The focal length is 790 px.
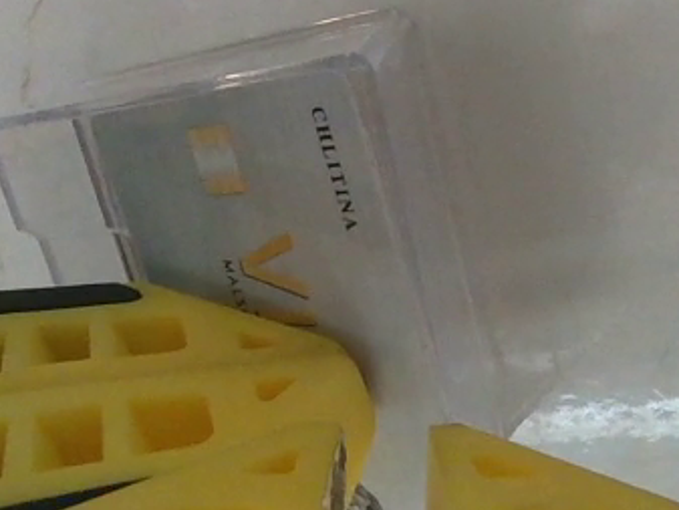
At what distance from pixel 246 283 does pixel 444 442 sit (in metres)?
0.051

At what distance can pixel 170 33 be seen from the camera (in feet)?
0.617

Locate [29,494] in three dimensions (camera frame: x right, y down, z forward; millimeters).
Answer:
(-33, 25, 88)

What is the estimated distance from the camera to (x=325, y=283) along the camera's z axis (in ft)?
0.383

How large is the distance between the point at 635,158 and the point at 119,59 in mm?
127

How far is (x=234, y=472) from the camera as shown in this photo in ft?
0.260

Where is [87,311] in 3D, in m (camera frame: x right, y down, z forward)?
(-0.038, 0.008, 0.124)

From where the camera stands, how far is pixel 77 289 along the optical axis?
5.07 inches

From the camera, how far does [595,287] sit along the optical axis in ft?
0.537

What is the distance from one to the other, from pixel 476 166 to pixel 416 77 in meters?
0.023

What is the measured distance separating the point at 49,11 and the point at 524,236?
0.134 metres

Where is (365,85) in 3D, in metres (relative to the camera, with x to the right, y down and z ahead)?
(0.003, -0.022, 0.102)

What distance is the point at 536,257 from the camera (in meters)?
0.167

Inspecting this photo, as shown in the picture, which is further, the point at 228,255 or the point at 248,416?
the point at 228,255

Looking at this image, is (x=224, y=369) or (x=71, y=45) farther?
(x=71, y=45)

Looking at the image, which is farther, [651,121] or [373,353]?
[651,121]

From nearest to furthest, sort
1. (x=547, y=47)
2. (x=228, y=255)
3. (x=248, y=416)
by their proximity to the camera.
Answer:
(x=248, y=416) → (x=228, y=255) → (x=547, y=47)

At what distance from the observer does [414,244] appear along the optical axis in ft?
0.359

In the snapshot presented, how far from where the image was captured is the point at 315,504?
0.242 ft

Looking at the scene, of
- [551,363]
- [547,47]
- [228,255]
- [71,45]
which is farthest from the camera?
[71,45]

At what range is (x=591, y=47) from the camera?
5.71 inches
